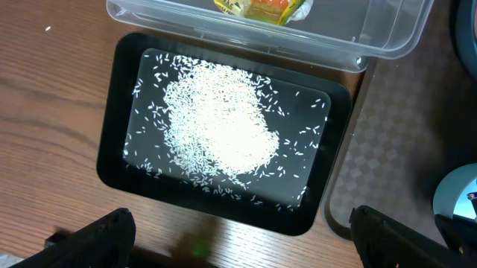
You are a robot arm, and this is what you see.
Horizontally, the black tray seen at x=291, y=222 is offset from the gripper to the right.
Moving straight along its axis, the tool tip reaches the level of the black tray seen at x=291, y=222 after 6 inches.
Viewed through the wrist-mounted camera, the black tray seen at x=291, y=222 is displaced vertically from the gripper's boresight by 7 inches down.
